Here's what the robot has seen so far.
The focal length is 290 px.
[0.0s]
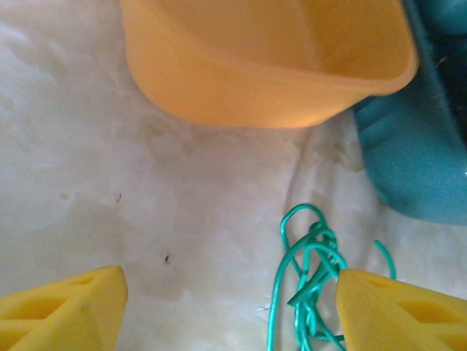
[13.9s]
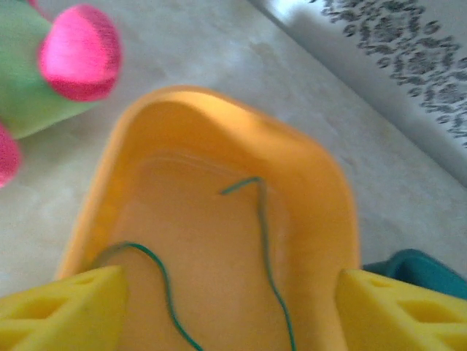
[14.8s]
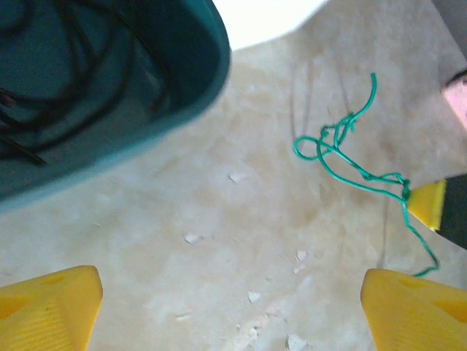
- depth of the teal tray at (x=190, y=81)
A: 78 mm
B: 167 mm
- B
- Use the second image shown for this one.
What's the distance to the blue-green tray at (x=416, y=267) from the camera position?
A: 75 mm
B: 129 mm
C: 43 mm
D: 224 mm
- D
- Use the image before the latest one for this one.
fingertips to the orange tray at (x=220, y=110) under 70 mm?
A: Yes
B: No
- B
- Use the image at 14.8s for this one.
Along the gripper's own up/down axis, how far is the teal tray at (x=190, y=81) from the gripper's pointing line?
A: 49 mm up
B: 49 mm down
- A
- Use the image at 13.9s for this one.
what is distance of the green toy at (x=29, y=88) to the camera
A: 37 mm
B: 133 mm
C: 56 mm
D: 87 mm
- B
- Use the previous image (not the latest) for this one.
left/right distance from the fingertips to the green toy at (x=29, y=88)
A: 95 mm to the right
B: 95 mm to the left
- B
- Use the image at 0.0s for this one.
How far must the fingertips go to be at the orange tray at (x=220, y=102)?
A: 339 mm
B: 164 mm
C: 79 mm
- C
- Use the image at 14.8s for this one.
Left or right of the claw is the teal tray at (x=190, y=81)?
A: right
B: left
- B
